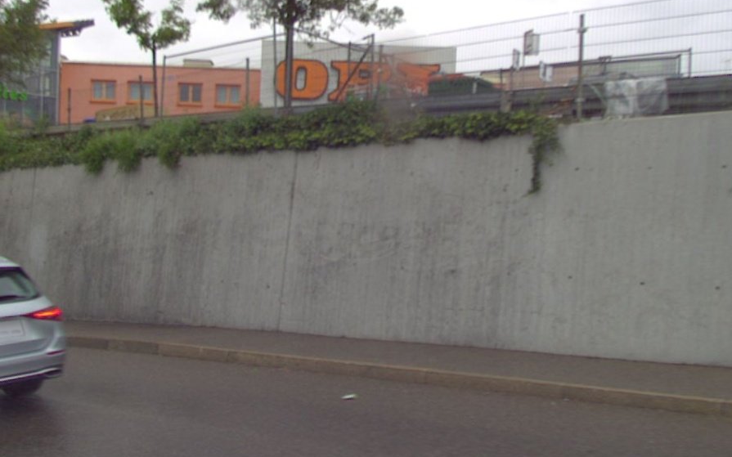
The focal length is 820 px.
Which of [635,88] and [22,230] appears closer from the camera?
[635,88]

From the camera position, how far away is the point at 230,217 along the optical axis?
40.6 ft

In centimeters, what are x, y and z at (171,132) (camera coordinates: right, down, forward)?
(-323, -155, 1337)

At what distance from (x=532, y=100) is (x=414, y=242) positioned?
2.30m

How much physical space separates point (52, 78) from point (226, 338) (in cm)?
3804

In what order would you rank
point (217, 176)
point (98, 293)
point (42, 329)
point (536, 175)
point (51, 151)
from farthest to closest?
point (51, 151) → point (217, 176) → point (536, 175) → point (98, 293) → point (42, 329)

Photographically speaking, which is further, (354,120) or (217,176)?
(217,176)

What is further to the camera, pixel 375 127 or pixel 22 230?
pixel 22 230

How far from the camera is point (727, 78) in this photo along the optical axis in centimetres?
908

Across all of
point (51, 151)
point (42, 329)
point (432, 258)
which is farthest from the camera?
point (51, 151)

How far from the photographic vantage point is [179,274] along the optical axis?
42.4 feet

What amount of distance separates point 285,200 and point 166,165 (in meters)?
2.76

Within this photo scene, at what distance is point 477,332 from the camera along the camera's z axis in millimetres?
9779

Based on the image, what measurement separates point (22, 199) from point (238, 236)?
241 inches

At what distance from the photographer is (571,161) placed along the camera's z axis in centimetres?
932

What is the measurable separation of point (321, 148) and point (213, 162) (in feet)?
7.06

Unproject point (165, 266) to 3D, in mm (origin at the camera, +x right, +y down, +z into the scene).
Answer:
(-3278, 617, 13166)

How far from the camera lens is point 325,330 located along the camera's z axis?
36.0 ft

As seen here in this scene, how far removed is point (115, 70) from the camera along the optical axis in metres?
44.4

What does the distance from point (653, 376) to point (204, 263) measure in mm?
6883

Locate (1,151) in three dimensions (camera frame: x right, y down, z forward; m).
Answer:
(-7.90, -1.61, 17.29)

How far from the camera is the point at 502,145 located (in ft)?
32.2

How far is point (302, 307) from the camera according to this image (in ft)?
37.2
